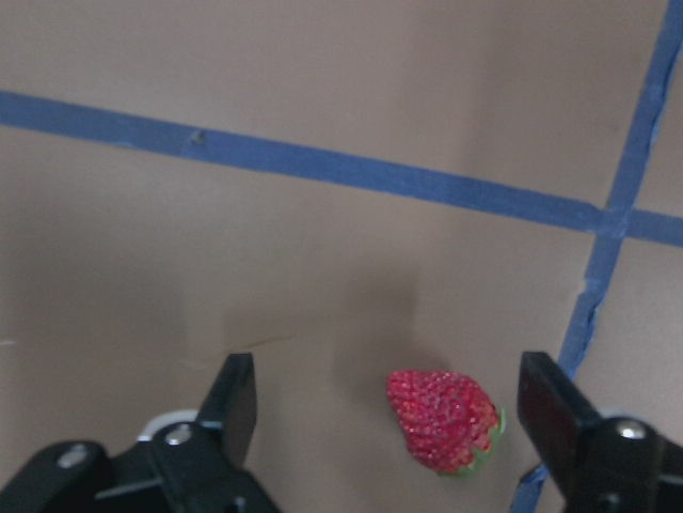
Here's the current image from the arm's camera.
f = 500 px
Report the depth value at pixel (291, 192). Tell me briefly.
Estimated at 6.2 in.
Range to pixel (129, 416)? Tell me briefly.
The depth is 6.6 in.
What distance separates pixel (390, 208) from pixel (296, 310)? Tell me briefly.
Around 1.8 in, point to point.
